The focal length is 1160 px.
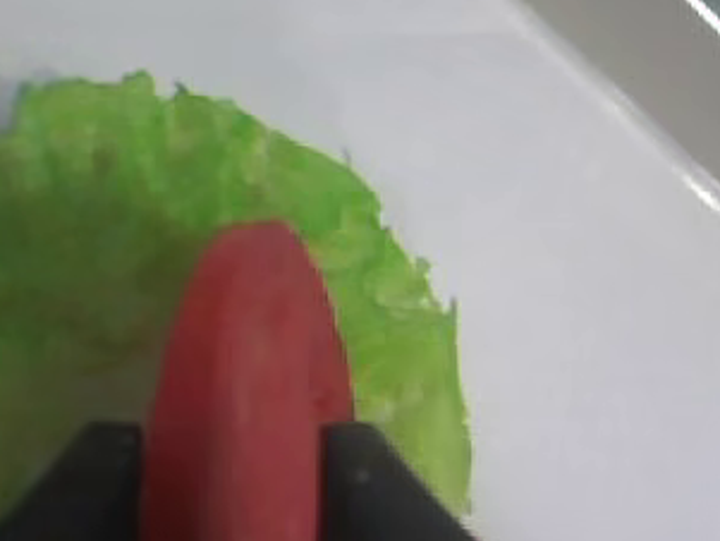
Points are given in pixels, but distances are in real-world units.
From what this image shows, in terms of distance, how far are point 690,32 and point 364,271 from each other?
0.077 metres

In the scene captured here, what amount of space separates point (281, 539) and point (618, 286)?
0.438 feet

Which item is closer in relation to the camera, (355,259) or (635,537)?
(355,259)

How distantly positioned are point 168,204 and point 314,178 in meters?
0.024

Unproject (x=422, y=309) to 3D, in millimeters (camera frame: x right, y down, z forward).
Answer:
(10, 6, 193)

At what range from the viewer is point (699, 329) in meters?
0.240

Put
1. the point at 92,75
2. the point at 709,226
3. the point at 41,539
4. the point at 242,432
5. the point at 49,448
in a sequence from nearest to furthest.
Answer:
the point at 41,539 → the point at 242,432 → the point at 49,448 → the point at 92,75 → the point at 709,226

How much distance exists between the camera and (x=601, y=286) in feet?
0.766

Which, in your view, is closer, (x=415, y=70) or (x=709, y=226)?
(x=415, y=70)

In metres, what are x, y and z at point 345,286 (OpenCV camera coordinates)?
(-0.002, 0.003, 0.190)

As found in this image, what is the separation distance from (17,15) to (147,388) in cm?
6.9

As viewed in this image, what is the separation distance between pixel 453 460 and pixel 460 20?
3.33 inches

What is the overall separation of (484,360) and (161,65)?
0.267ft

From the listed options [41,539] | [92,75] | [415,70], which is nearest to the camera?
[41,539]

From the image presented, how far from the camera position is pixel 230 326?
11.8cm

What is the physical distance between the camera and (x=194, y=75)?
20.6 centimetres

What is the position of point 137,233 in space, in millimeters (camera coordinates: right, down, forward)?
(-35, -6, 181)

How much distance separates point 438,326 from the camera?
192mm

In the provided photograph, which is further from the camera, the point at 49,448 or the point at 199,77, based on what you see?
the point at 199,77

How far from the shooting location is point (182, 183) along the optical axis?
0.182 metres

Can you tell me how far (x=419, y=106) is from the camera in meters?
0.221

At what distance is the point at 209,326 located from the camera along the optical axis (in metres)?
0.119

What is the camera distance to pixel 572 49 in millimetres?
232
